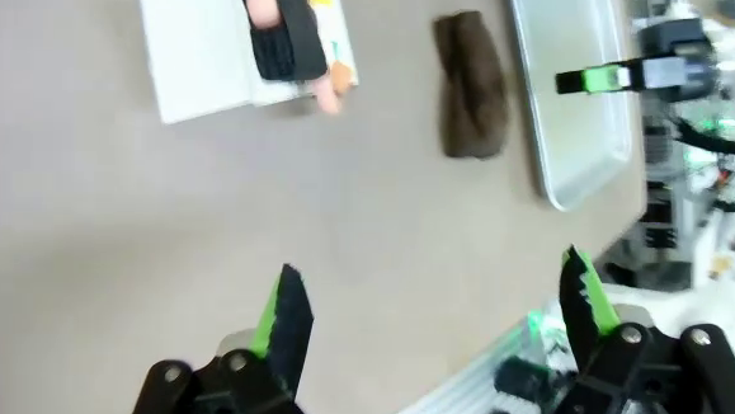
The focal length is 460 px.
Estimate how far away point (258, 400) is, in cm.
8.4
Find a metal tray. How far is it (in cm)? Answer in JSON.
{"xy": [564, 10], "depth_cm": 68.2}
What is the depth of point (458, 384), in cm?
73.3
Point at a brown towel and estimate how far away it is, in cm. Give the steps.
Position in the image: (476, 102)
Opposite edges: (467, 11), (477, 156)
Apparent size = √((477 − 467)² + (156 − 11)²) = 145 px
Real size ≈ 16.0 cm
Distance from the camera = focal length × real size / apparent size = 460 × 16.0 / 145 = 50.8 cm
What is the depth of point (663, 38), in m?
0.401
